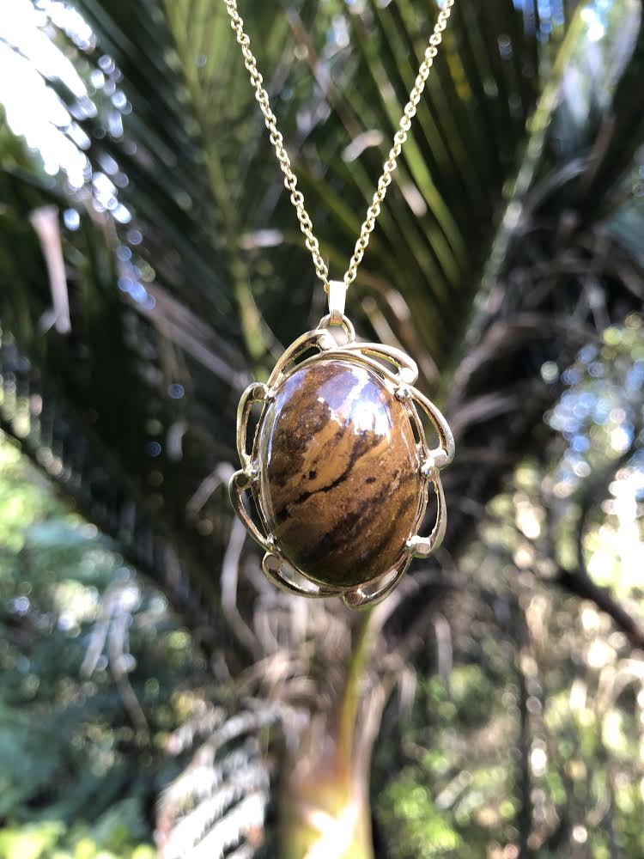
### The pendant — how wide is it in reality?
0.030 metres.

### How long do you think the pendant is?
0.045 metres.

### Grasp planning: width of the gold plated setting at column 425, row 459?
0.030 metres.

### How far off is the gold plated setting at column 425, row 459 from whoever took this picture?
0.131 metres.

